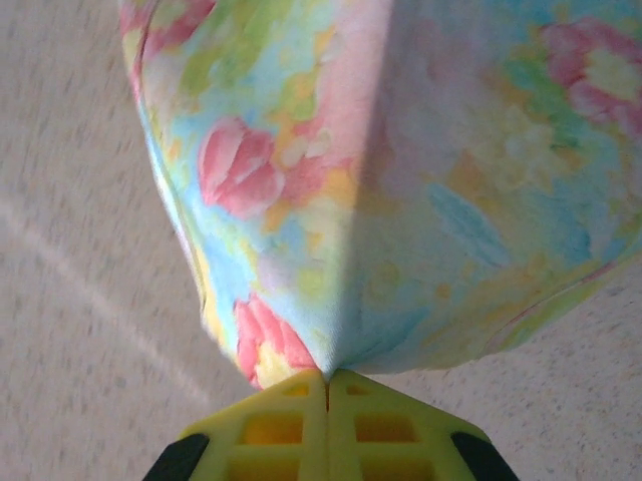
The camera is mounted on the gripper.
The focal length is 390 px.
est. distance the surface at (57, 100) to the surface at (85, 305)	0.107 m
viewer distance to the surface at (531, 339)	0.248 m
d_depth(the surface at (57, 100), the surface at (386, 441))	0.126 m
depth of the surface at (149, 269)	0.213 m
